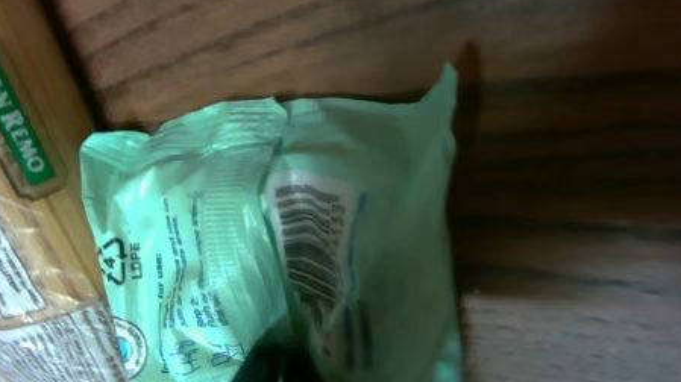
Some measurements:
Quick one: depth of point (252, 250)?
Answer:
That's 3.0 inches.
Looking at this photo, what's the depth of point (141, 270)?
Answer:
3.5 inches or so.
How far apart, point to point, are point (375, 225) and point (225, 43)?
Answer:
It's about 1.7 inches.
